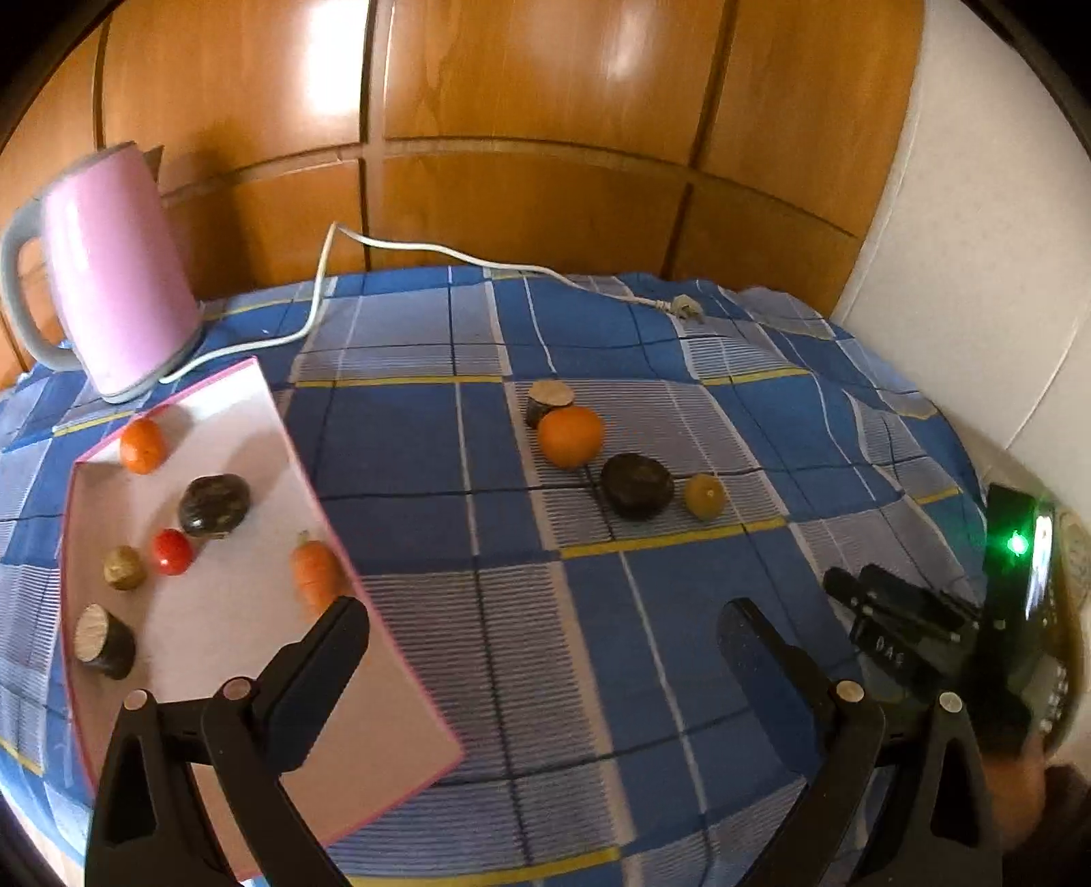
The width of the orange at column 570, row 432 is 0.040 m.
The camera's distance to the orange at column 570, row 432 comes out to 0.246 m.
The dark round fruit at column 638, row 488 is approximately 0.044 m in width.
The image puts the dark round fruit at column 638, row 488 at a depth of 0.237 m.
